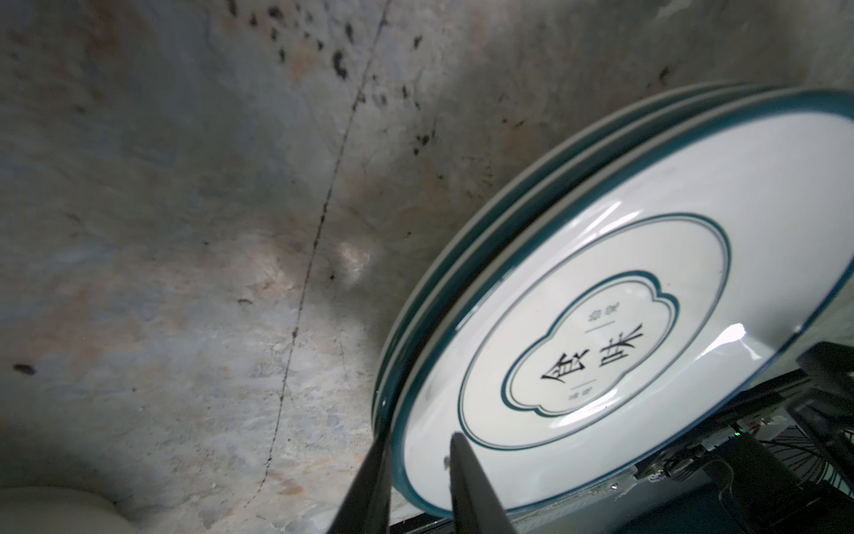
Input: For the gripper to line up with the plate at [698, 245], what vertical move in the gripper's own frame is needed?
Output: up by 1.9 inches
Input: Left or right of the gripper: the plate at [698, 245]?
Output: right
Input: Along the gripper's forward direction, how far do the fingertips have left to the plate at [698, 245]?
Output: about 1.4 inches
